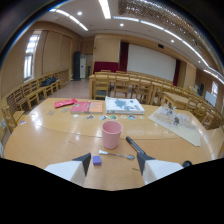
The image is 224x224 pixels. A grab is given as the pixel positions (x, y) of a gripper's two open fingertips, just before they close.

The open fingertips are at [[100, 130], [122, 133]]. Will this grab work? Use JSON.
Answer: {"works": true}

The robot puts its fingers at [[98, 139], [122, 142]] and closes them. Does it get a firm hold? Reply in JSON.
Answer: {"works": false, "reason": "slips"}

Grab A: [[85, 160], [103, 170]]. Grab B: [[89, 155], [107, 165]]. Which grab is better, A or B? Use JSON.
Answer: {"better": "B", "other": "slips"}

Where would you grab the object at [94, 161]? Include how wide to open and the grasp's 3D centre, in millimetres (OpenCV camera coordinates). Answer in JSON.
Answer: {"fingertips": [[90, 162], [103, 161]], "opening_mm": 50, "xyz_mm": [-57, 185, 287]}

